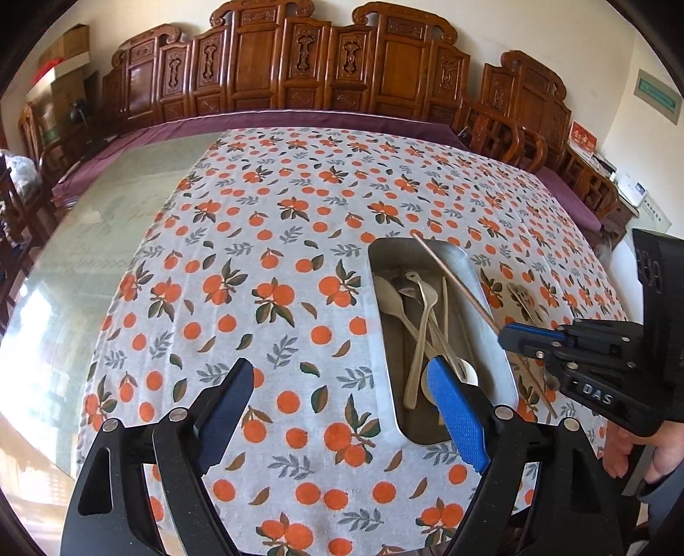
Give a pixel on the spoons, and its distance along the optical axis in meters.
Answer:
(421, 338), 0.248 meters

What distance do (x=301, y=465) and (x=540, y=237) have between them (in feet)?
1.889

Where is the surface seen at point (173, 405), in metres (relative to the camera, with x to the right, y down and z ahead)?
(-0.163, 0.111, 0.199)

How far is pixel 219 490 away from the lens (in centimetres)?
16.1

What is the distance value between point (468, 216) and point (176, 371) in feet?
1.615

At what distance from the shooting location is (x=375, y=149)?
54.1cm

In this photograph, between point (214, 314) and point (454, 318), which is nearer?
point (214, 314)

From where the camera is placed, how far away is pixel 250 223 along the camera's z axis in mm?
349

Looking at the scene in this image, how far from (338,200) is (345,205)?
0.015m

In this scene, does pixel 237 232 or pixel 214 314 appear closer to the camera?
pixel 214 314

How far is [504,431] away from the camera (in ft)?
0.209

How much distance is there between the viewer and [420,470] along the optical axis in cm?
19.1

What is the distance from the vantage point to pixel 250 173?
43.2cm

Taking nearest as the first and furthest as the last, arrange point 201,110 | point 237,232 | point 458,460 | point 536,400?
point 458,460, point 536,400, point 237,232, point 201,110

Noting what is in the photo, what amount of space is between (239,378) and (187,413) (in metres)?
0.031

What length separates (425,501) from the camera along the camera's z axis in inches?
6.80

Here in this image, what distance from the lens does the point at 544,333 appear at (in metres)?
0.149

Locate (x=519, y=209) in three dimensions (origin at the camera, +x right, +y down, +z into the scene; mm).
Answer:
(405, -185, 480)
